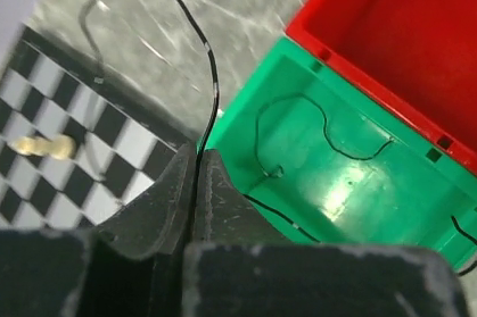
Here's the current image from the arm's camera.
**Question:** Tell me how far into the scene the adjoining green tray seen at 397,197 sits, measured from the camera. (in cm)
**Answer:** 33.1 centimetres

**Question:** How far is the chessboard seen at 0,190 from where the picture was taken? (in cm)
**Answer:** 49.4 centimetres

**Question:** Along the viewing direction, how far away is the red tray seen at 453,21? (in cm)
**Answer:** 32.7 centimetres

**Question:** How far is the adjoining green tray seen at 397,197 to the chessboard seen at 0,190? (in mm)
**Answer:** 412 millimetres

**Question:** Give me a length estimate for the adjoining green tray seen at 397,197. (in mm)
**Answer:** 181 millimetres

